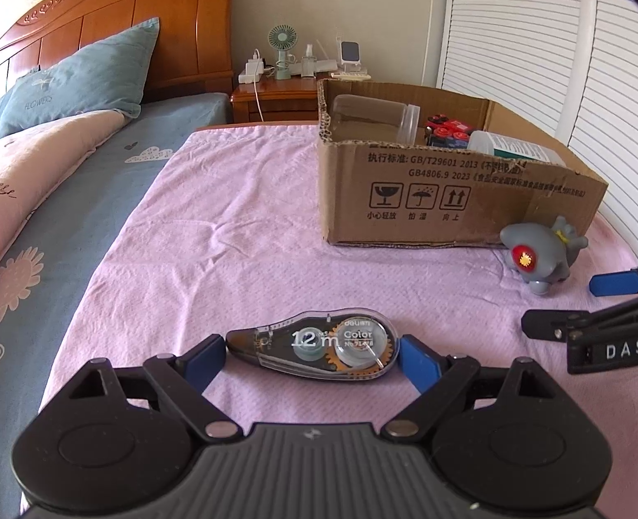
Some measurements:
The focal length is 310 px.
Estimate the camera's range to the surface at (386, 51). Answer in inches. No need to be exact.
41 in.
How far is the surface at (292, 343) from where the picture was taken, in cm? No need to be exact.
14 cm.
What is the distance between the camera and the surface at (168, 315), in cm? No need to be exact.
17 cm.
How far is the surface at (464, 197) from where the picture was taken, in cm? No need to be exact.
19 cm.
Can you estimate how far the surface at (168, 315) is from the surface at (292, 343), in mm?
86 mm.
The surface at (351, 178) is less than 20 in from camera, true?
Yes.
